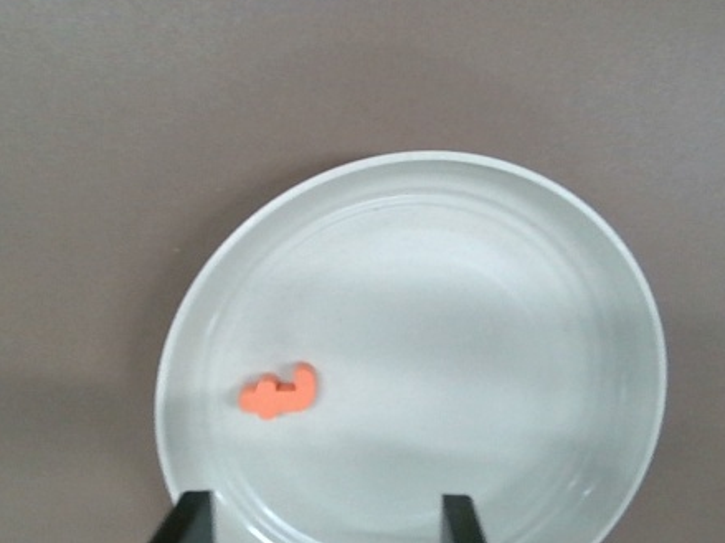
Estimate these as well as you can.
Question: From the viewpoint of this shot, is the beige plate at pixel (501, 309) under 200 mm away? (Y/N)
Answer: N.

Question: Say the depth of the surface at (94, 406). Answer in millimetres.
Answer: It's about 252 mm away.

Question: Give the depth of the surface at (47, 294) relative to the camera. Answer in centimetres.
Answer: It's 24.1 cm away.

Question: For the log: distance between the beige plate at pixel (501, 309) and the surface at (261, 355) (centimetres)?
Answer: The distance is about 9.7 cm.

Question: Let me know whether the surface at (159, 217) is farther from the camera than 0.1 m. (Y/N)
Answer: Y.

